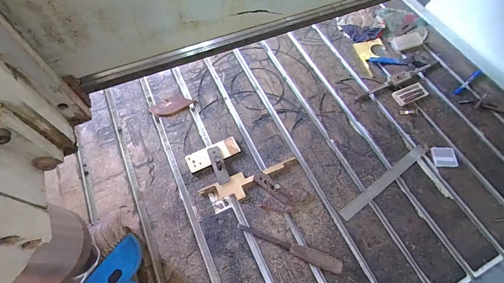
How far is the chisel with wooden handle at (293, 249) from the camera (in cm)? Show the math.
Opposite edges: (238, 223), (341, 270)
Real span ≈ 24.5 cm
Span in the image = √((341 − 238)² + (270 − 223)²) = 113 px
Focal length ≈ 260 px
Depth = focal length × real span ÷ span in the image = 260 × 24.5 ÷ 113 = 56.4 cm
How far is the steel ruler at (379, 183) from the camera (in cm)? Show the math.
Opposite edges: (342, 217), (427, 145)
Real span ≈ 27.8 cm
Span in the image = √((427 − 342)² + (217 − 145)²) = 111 px
Depth = focal length × real span ÷ span in the image = 260 × 27.8 ÷ 111 = 65.1 cm
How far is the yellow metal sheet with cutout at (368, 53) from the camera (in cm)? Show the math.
Opposite edges: (354, 43), (373, 77)
Real span ≈ 12.6 cm
Span in the image = √((373 − 354)² + (77 − 43)²) = 39 px
Depth = focal length × real span ÷ span in the image = 260 × 12.6 ÷ 39 = 84.0 cm
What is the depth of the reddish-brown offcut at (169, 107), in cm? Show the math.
Opposite edges: (149, 110), (194, 101)
Real span ≈ 13.0 cm
Span in the image = √((194 − 149)² + (110 − 101)²) = 46 px
Depth = focal length × real span ÷ span in the image = 260 × 13.0 ÷ 46 = 73.5 cm
